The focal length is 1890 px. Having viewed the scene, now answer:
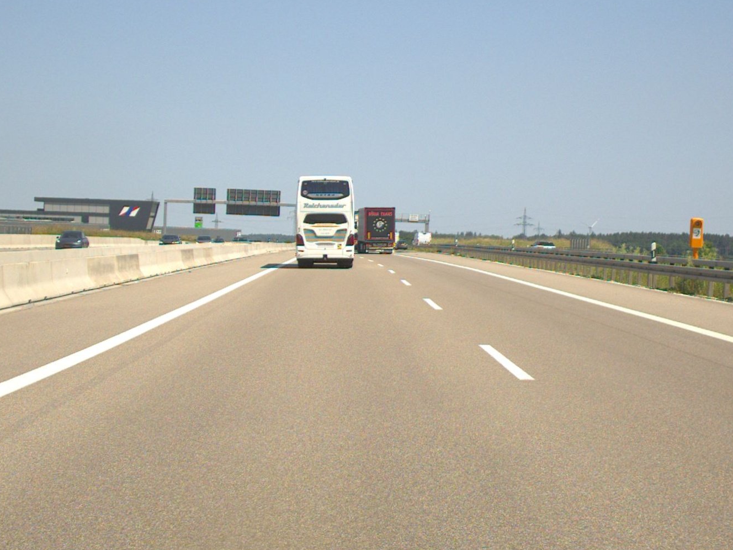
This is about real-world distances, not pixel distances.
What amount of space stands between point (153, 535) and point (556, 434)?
5349 mm

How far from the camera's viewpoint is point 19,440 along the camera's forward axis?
13761 millimetres

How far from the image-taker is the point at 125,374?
65.9 feet

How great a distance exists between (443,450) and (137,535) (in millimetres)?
4133

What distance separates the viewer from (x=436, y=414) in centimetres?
1594

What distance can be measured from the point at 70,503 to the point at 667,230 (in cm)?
4724

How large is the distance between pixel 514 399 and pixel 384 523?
24.6 ft

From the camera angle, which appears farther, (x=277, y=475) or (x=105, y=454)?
(x=105, y=454)

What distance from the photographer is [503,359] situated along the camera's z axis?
22811mm

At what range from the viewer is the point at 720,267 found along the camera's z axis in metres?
50.6

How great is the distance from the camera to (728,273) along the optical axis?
4711 cm

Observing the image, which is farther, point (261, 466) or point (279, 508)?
point (261, 466)

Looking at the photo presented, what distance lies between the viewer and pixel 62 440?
13811 millimetres

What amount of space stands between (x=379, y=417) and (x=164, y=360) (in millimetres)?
7097

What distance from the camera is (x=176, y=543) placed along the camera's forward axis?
932 centimetres

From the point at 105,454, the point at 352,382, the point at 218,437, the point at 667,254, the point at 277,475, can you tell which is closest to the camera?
the point at 277,475

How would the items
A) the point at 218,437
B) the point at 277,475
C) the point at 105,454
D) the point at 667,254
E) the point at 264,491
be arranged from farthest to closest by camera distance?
the point at 667,254 > the point at 218,437 > the point at 105,454 > the point at 277,475 > the point at 264,491

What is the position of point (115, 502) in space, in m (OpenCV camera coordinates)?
(-1.42, 1.27, 10.68)

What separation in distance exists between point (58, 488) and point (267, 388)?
7131 mm

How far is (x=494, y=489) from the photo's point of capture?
11260 mm

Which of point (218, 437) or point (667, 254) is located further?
point (667, 254)

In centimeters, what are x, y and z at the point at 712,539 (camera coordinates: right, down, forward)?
(174, 132, 949)

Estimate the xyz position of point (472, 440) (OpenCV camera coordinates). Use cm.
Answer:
(78, 121, 1393)
